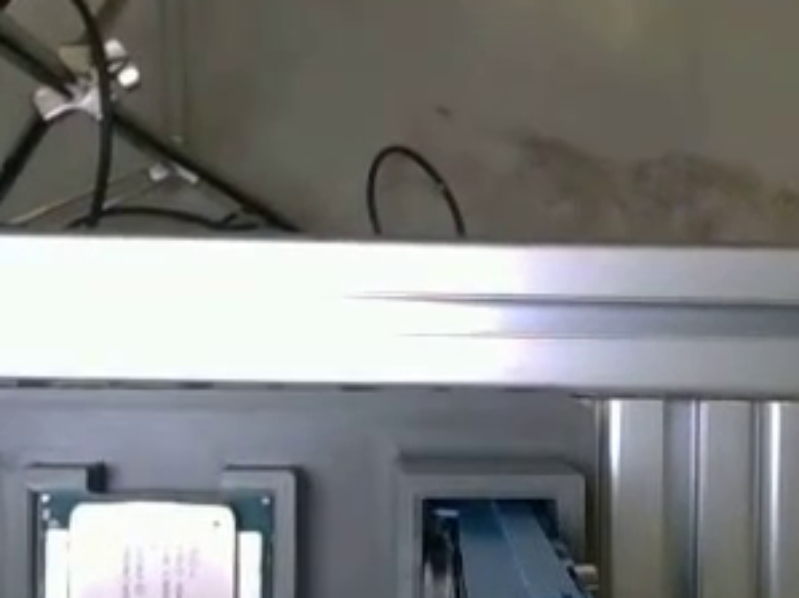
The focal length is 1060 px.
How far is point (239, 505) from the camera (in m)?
0.24
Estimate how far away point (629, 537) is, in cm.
25.8
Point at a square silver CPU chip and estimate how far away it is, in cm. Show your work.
Position in the image: (150, 567)
Edge pixels: (68, 595), (236, 595)
Apparent size = 236 − 68 = 168 px
True size ≈ 3.7 cm
Distance from the camera = focal length × true size / apparent size = 1060 × 3.7 / 168 = 23.3 cm
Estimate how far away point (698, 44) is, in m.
1.12
